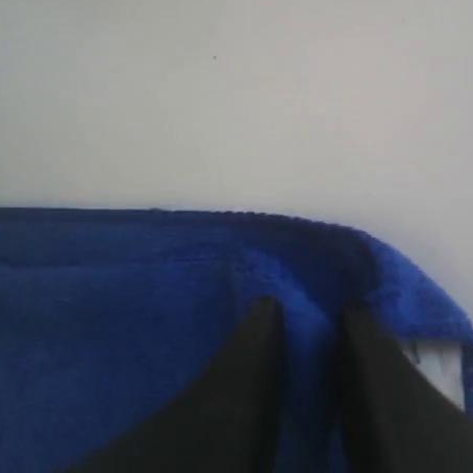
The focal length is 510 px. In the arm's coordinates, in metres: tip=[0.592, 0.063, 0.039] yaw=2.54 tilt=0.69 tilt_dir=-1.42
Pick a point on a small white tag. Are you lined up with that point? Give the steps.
Small white tag: at (440, 369)
Where the gripper would land if lowered vertically: (363, 324)
Offset right in the image ≈ 0.024 m
Offset up in the image ≈ -0.009 m
Image right, in the arm's axes = (cos(yaw), sin(yaw)) = (cos(2.54), sin(2.54)) = (-0.824, 0.566)
Image up, in the arm's axes = (-sin(yaw), cos(yaw)) = (-0.566, -0.824)
Move = offset right × image right + offset up × image up = 0.024 × (-0.824, 0.566) + (-0.009) × (-0.566, -0.824) = (-0.015, 0.021) m
New position = tip + move = (0.592, 0.063) + (-0.015, 0.021) = (0.577, 0.084) m
Length of the move = √((-0.015)² + 0.021²) = 0.026 m
Lined up (within 0.02 m)? 0.026 ≥ 0.02, so no
